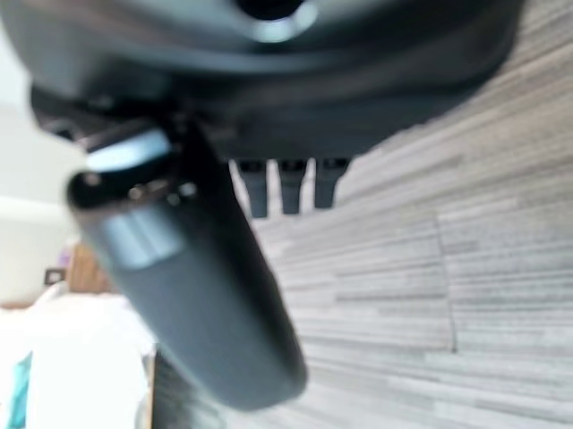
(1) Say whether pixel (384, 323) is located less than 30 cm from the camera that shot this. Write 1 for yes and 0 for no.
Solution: 0
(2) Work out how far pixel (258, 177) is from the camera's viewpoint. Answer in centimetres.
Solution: Depth: 11.7 cm.
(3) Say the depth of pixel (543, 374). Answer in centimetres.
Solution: Roughly 49.9 cm.
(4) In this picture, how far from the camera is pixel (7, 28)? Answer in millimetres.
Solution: Pixel (7, 28) sits about 42 mm away.
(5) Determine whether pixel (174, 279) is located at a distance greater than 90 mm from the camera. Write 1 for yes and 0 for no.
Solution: 0
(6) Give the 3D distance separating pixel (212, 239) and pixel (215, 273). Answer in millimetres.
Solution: My estimate is 8 mm.
